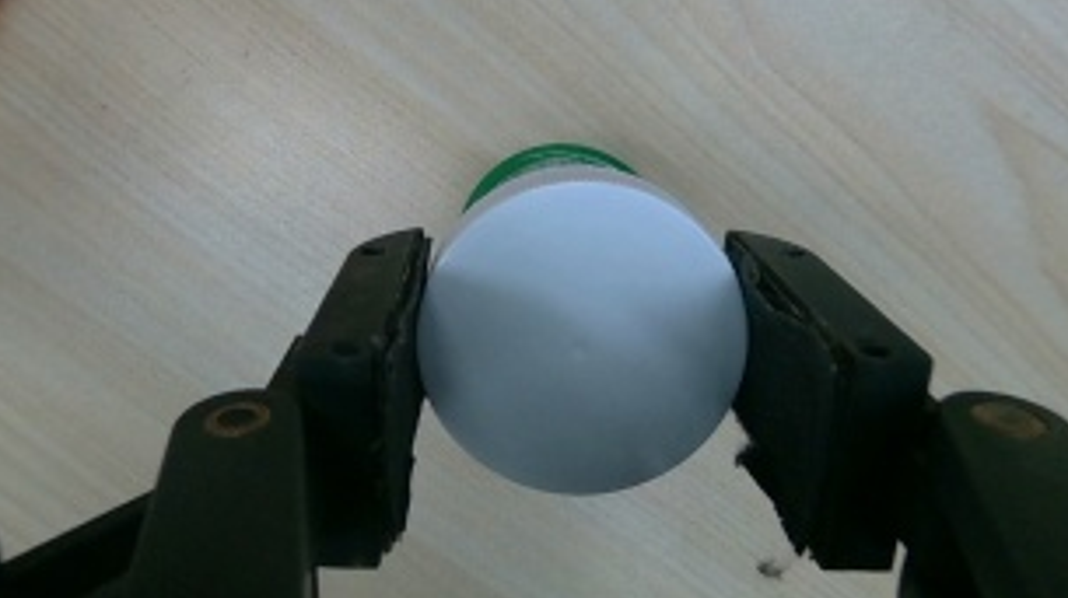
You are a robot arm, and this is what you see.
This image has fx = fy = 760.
Question: Does the small white-capped bottle measure wider than 80 millimetres across?
Answer: no

